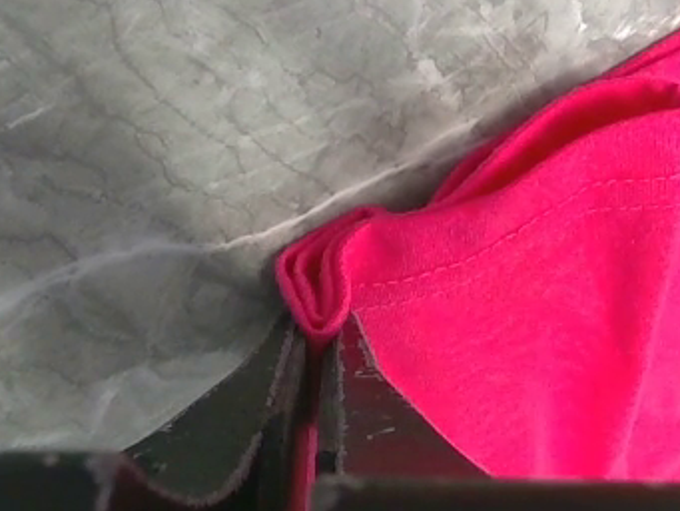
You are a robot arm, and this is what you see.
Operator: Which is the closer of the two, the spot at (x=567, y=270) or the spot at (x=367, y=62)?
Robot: the spot at (x=367, y=62)
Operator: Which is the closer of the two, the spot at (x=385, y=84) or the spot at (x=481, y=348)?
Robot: the spot at (x=385, y=84)
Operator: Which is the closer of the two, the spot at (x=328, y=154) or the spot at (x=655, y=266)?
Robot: the spot at (x=328, y=154)
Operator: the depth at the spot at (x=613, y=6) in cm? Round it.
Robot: 16 cm
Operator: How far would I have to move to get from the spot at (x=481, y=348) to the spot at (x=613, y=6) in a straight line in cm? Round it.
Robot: 8 cm
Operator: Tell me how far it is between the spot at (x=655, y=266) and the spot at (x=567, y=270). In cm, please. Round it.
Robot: 2 cm
